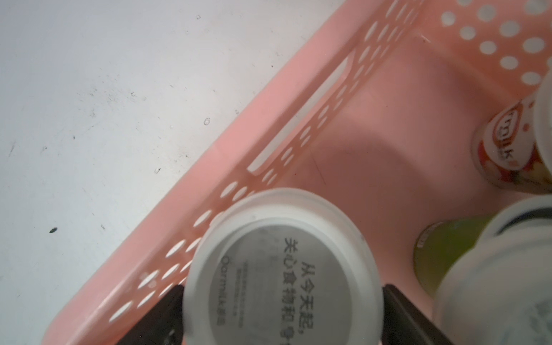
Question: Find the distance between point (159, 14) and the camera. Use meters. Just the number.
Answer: 0.189

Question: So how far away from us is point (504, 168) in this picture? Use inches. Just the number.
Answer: 5.0

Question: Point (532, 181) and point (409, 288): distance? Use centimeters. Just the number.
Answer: 8.1

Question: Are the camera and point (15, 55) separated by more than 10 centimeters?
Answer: Yes

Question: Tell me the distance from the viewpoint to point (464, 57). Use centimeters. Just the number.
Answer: 15.8

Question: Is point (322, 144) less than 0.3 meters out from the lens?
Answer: Yes

